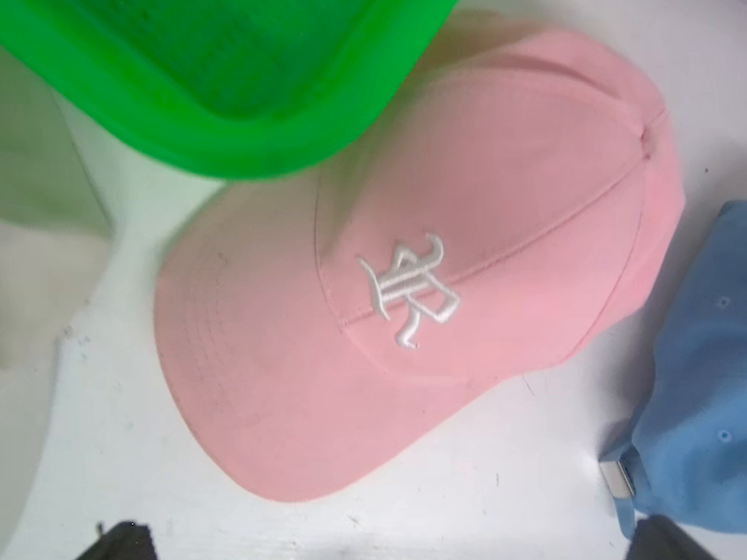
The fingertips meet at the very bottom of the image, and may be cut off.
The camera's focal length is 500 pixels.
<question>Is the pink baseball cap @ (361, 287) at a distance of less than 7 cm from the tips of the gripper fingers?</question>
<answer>no</answer>
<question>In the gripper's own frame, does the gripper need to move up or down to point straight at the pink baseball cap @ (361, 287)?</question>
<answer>down</answer>
